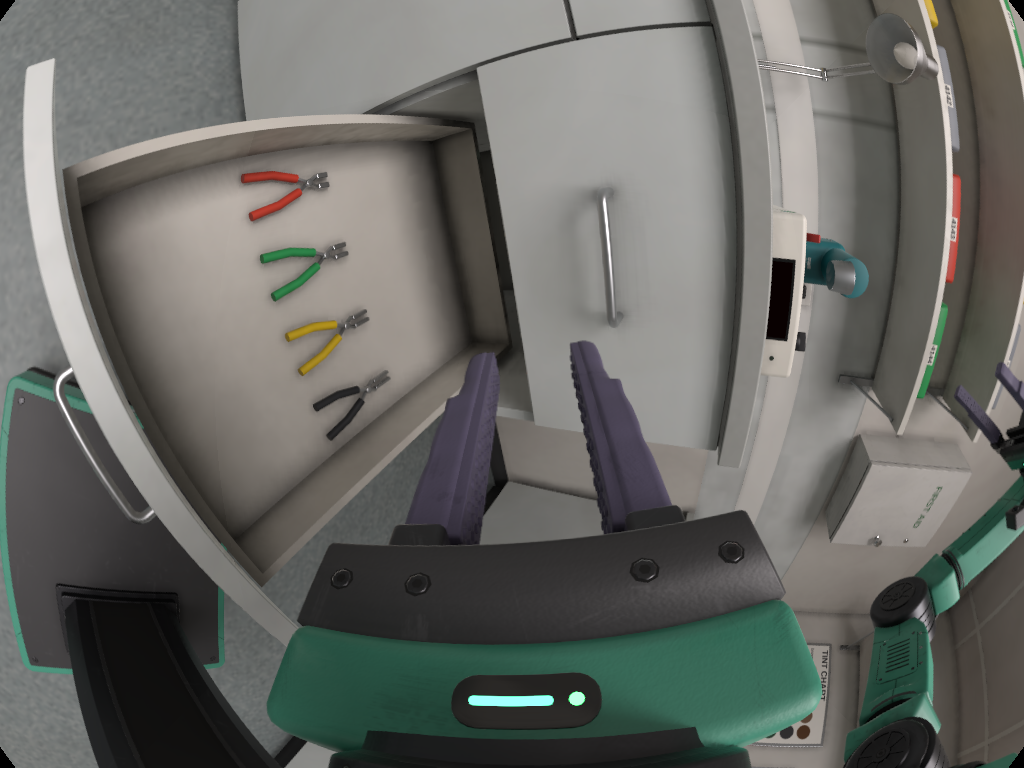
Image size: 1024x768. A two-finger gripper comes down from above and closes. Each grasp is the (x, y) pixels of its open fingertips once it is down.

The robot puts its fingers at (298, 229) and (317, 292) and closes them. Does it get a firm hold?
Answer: Yes

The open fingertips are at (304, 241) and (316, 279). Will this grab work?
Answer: Yes

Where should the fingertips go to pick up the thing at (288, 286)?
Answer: [[302, 239], [315, 286]]

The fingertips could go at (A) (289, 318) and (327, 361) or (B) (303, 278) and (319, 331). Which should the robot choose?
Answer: A

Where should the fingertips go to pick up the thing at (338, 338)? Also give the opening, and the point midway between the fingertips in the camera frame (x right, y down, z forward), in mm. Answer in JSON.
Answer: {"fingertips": [[316, 307], [336, 357]], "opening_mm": 74, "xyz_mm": [-244, -67, 454]}

